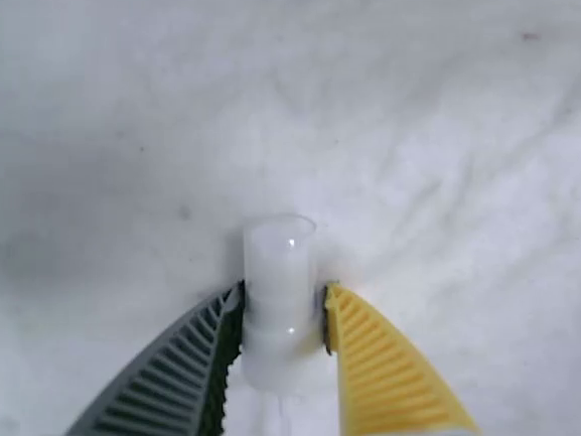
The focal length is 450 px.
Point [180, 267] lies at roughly 0.13 m from the camera.
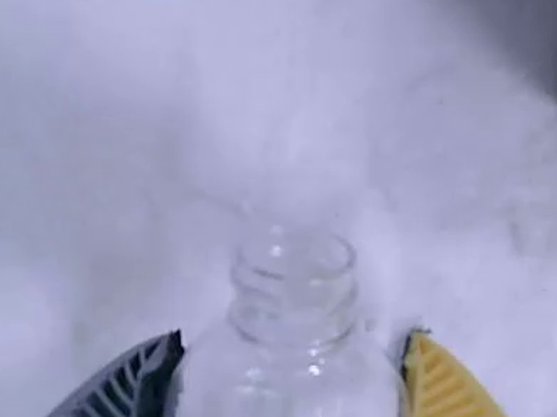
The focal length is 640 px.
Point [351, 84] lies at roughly 0.13 m from the camera.
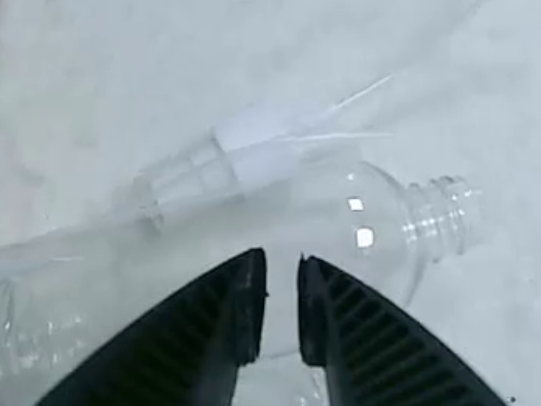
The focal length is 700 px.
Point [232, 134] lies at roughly 0.20 m from the camera.
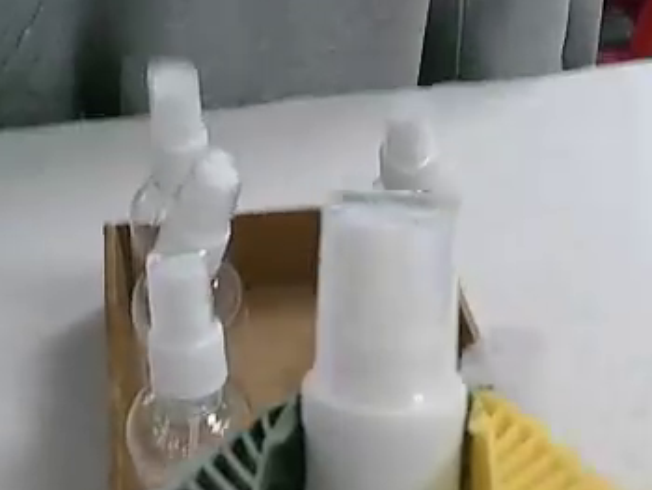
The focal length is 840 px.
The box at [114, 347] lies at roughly 0.36 m from the camera.
